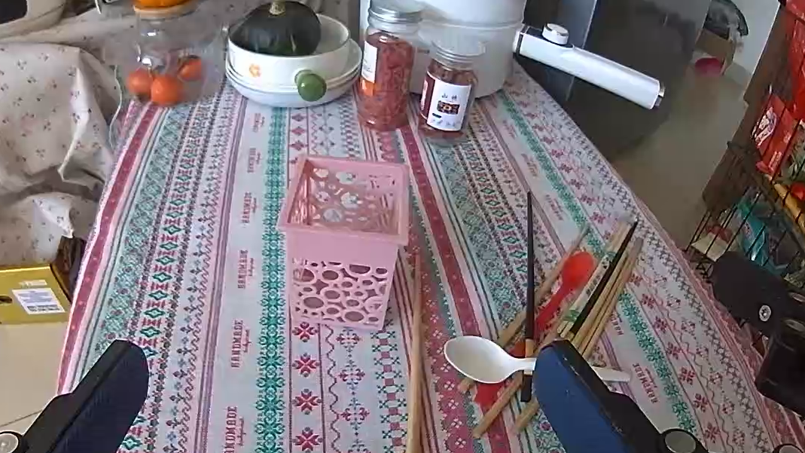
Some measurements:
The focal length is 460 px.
If someone behind the camera can't find the white spoon at column 477, row 357, should I say check to the right or left of the squash at column 280, row 28?
right
To place a cup beside the white spoon at column 477, row 357 on the side away from the squash at column 280, row 28, should it go left or right of the white spoon at column 477, row 357 in the image?
right
